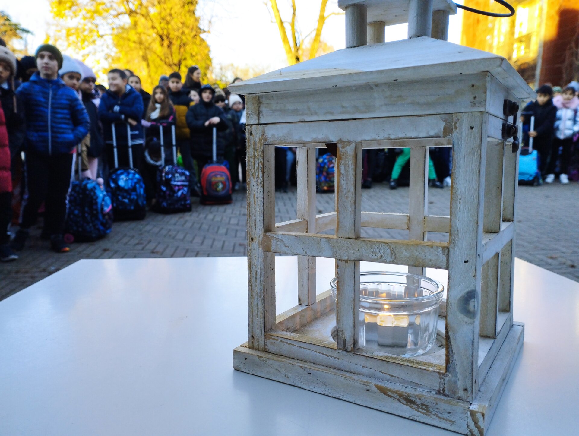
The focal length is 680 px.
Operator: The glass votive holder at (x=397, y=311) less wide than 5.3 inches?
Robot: yep
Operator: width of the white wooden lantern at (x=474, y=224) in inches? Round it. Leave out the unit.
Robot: 7
